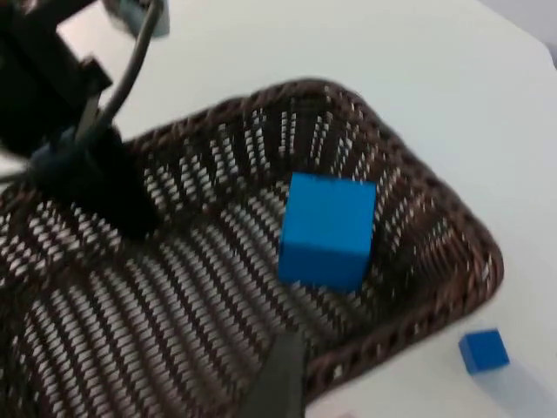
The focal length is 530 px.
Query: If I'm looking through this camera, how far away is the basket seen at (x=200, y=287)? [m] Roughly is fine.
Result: 0.44
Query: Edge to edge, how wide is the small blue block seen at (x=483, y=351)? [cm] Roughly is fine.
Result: 3
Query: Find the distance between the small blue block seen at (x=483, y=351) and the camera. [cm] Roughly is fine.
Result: 43
